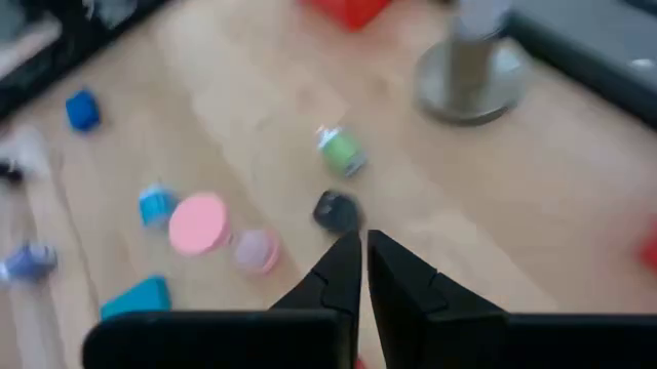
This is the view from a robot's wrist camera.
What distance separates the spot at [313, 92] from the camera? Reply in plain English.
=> Estimated at 37 centimetres.
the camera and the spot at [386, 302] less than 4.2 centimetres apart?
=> nope
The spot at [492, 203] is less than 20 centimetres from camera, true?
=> nope
